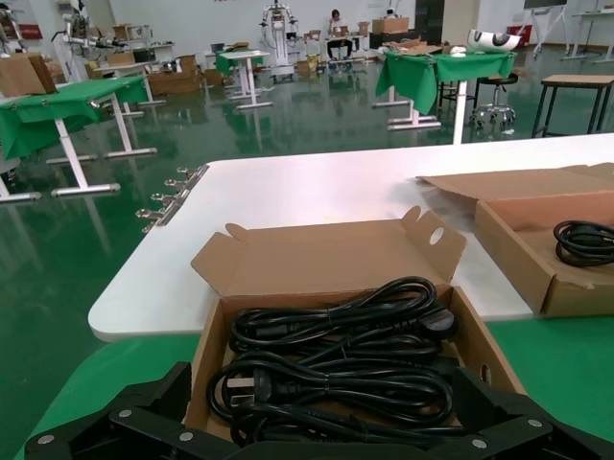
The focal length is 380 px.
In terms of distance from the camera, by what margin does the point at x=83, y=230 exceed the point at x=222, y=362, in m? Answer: 1.98 m
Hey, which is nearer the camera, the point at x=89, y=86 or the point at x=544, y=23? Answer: the point at x=89, y=86
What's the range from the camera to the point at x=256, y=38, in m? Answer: 6.22 m
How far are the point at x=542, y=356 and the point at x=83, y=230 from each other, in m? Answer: 2.55 m
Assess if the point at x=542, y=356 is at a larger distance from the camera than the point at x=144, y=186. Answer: no
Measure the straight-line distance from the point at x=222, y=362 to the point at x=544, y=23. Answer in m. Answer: 6.93 m
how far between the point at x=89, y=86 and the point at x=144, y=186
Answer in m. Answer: 0.96 m
